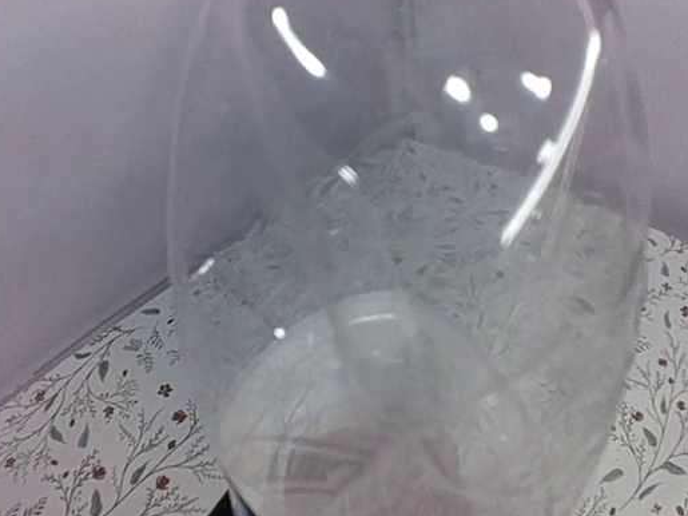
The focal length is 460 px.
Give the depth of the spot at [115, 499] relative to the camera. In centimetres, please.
36.1 centimetres

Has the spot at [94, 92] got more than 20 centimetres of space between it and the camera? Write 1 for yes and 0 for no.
1

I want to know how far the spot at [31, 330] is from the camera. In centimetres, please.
47.2 centimetres

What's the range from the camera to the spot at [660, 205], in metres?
0.595 metres

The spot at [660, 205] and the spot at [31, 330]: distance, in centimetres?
91.1 centimetres

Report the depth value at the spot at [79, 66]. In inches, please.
15.9 inches

